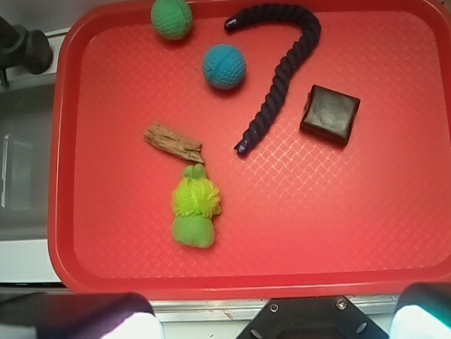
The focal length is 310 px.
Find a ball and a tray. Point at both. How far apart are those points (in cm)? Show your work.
Ball: at (225, 66), depth: about 26.8 cm
Tray: at (430, 252), depth: about 27.8 cm
Offset across the image: about 25.3 cm
Depth offset = 27.8 - 26.8 = 1.0 cm
Straight-line distance = sqrt(offset across the image^2 + depth offset^2) = sqrt(25.3^2 + 1.0^2) = 25.3 cm
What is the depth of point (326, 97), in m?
0.272
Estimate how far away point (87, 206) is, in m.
0.298
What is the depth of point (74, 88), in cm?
30.8
